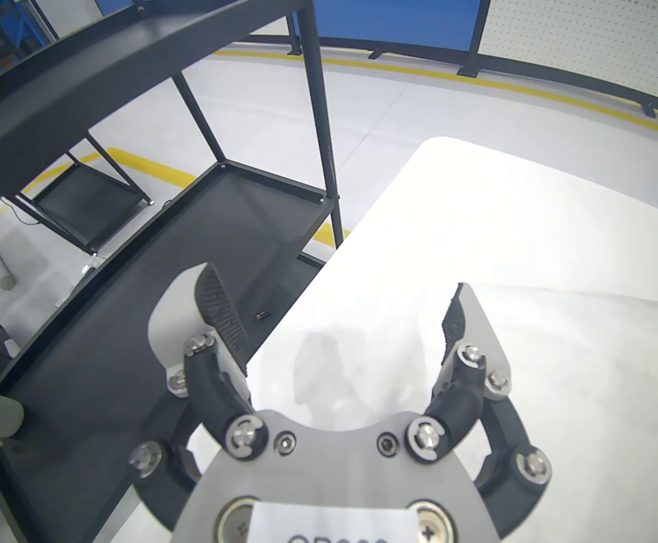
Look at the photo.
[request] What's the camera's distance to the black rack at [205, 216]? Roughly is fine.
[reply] approximately 58 centimetres
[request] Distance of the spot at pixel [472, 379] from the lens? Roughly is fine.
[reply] approximately 7 centimetres
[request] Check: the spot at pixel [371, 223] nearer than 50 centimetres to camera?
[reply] yep
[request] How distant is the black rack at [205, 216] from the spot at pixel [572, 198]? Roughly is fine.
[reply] approximately 65 centimetres
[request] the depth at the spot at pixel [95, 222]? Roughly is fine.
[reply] approximately 112 centimetres
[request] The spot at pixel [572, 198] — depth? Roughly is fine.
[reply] approximately 24 centimetres
